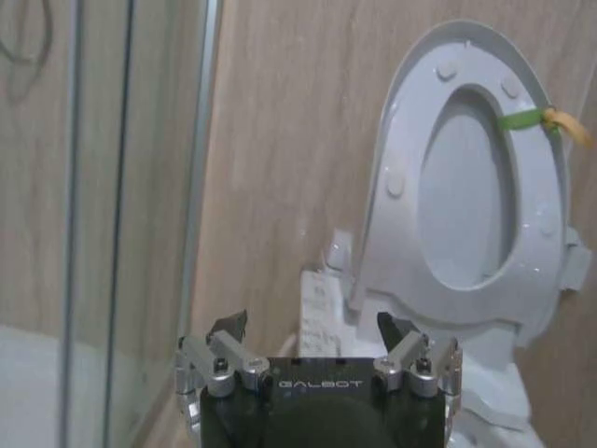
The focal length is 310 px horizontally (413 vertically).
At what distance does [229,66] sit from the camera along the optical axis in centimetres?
86.2

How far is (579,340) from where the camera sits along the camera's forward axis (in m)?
0.826

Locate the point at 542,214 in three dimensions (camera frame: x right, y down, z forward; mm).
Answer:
(461, -23, 576)

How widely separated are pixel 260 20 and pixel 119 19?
0.427 meters

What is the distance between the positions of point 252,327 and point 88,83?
0.657m

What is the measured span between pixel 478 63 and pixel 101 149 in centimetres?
71.0

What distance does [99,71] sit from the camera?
1.604ft

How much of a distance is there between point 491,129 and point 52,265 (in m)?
1.194

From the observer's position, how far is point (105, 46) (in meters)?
0.494

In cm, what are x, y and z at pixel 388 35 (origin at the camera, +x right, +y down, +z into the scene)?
(24.8, -41.2, 85.8)

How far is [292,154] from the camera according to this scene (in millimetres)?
902

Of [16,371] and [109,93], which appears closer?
[109,93]

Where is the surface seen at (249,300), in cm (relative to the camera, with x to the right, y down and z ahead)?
(-16.1, 16.5, 95.6)

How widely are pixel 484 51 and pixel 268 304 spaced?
0.742m

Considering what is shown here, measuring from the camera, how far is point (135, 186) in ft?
1.870

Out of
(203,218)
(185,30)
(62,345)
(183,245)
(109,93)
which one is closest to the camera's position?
(62,345)

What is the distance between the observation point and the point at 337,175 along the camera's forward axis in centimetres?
91.7

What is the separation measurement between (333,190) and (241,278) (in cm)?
34.9

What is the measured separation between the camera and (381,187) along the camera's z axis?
56.6 centimetres

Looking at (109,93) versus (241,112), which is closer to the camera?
(109,93)

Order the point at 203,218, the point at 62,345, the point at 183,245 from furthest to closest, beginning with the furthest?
the point at 203,218
the point at 183,245
the point at 62,345

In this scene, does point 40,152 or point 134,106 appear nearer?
point 134,106

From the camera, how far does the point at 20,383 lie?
818 mm
